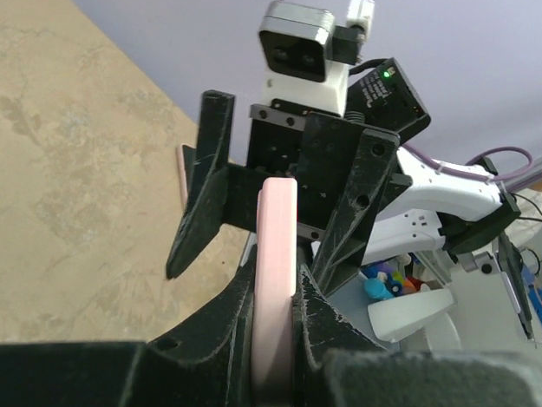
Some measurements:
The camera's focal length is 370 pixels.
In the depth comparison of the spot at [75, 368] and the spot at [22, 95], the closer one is the spot at [75, 368].
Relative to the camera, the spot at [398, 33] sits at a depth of 25.3 inches.
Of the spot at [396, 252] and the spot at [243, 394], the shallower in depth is the spot at [243, 394].
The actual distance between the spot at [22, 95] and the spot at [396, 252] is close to 22.2 inches.
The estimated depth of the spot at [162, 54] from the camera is 29.1 inches.
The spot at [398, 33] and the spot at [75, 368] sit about 28.6 inches from each other.
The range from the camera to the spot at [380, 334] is 34.9 inches.
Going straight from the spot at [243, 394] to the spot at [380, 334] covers 34.9 inches.
